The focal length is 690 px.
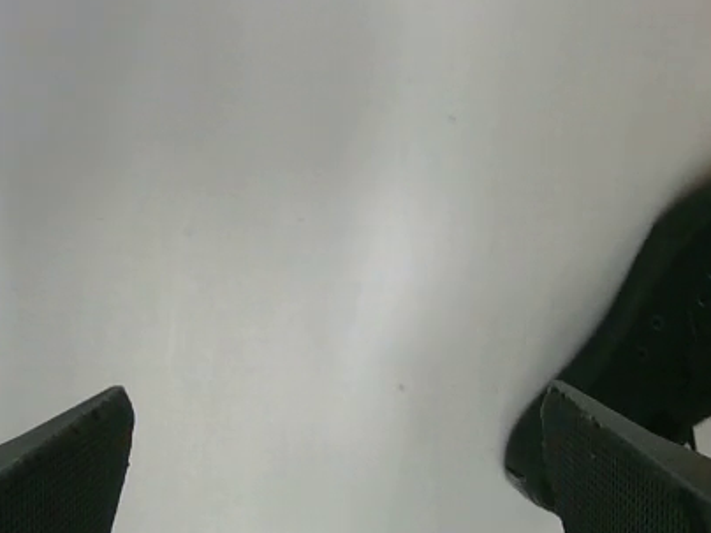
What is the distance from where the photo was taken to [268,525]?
33.5cm

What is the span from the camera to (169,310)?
0.288 meters

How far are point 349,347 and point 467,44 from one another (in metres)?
0.154

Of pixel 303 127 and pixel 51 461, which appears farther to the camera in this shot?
pixel 303 127

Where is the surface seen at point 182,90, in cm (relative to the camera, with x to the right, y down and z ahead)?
(-6.8, -6.8, 27.2)

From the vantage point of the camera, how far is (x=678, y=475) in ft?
0.301

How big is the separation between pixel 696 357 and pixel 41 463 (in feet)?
1.237

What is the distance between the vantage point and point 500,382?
15.50 inches

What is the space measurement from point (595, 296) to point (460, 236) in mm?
115

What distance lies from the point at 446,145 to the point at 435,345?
0.339ft

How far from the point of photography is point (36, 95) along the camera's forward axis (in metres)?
0.247

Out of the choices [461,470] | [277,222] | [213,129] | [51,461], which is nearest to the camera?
[51,461]

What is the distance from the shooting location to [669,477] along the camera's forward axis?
3.57 inches

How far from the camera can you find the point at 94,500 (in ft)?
0.399

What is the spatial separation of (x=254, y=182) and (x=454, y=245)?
114mm

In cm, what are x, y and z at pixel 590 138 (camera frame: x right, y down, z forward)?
(12.9, -7.0, 38.7)

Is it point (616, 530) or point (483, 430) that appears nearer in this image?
point (616, 530)

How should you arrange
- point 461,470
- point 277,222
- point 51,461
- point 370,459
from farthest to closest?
point 461,470 > point 370,459 > point 277,222 > point 51,461

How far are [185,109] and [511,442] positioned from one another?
265 millimetres

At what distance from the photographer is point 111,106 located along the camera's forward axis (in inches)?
10.23

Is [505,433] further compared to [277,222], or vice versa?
[505,433]

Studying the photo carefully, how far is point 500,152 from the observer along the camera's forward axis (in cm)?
35.7

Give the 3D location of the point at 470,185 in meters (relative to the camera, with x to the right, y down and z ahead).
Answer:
(0.058, -0.040, 0.352)
